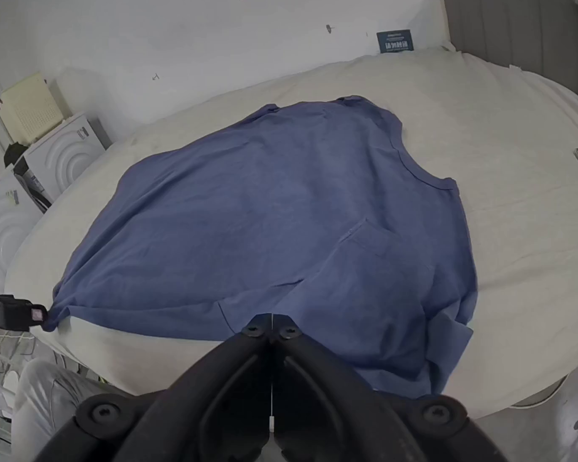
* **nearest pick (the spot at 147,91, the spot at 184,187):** the spot at 184,187
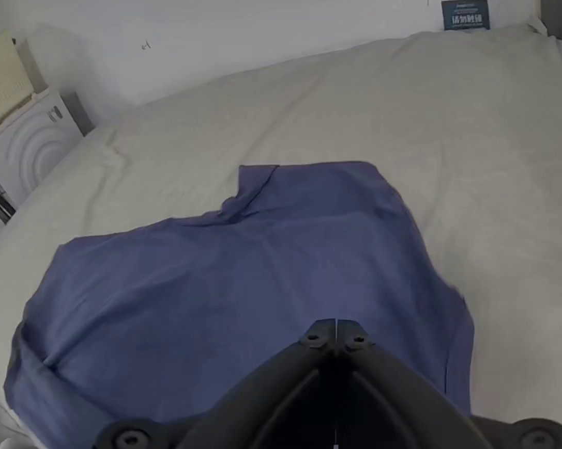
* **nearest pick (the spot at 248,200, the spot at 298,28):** the spot at 248,200
